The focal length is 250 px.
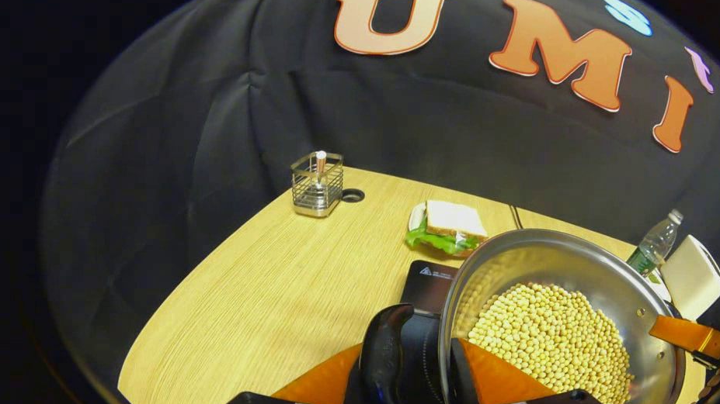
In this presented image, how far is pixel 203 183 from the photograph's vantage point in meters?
0.60

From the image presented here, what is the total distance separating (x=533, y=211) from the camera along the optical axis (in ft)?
1.93

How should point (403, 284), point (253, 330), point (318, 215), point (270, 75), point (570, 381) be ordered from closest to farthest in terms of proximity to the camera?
point (570, 381), point (253, 330), point (403, 284), point (318, 215), point (270, 75)

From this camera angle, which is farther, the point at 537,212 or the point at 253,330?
the point at 537,212

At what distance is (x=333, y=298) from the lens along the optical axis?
1.033 feet

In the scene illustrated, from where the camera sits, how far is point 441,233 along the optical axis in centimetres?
41.9

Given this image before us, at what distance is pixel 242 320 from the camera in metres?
0.27

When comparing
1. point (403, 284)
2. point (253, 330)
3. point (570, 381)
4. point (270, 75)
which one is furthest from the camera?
point (270, 75)

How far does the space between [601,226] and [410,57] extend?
29.15 inches

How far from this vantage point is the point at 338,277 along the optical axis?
350mm

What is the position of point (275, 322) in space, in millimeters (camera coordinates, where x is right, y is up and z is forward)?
(-117, -168, 271)

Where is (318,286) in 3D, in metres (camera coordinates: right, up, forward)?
(-0.064, -0.134, 0.333)

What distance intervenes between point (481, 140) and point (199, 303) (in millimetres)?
700

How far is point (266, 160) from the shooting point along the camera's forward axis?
755mm

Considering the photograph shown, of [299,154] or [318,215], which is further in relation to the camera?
[299,154]

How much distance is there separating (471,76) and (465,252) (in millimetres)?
460

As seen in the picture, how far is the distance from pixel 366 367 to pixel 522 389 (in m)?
0.07

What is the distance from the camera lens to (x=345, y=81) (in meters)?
0.60

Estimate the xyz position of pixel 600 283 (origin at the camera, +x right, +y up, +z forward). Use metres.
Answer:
(0.267, -0.095, 0.166)

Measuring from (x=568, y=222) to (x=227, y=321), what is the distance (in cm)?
84.3

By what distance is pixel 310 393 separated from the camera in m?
0.07

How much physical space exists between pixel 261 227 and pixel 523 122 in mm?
649

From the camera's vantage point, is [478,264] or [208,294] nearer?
[478,264]
